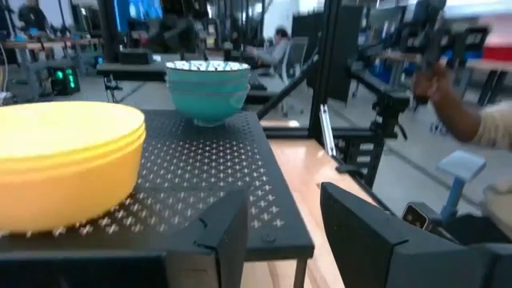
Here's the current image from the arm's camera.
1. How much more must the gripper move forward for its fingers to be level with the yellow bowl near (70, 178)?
1.5 inches
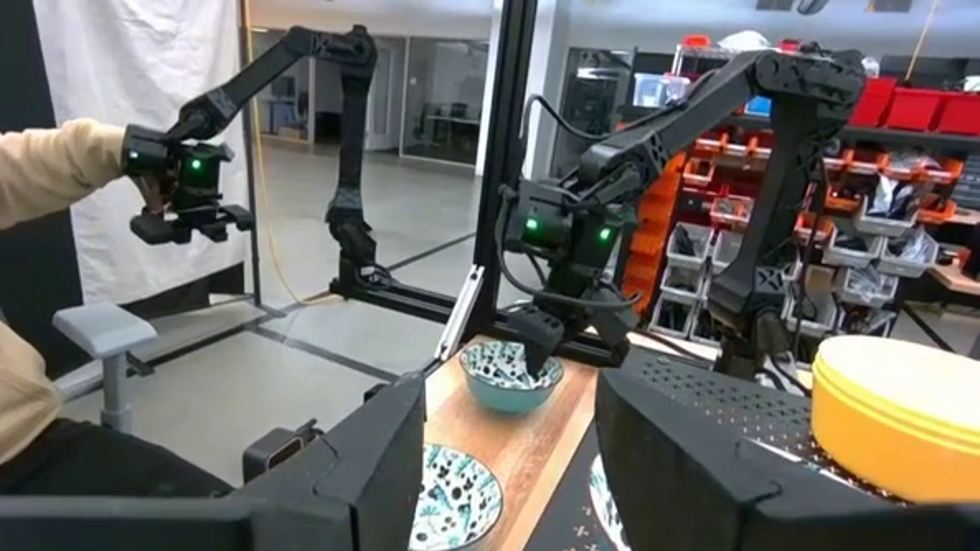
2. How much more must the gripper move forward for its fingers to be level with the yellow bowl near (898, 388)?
6.4 inches
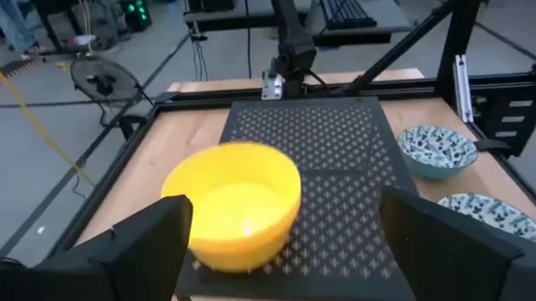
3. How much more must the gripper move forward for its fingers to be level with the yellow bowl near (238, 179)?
7.4 inches
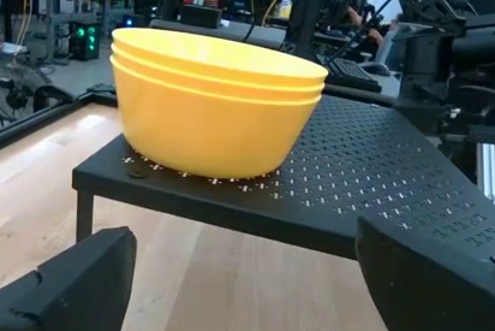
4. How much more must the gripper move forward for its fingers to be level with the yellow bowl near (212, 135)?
3.4 inches
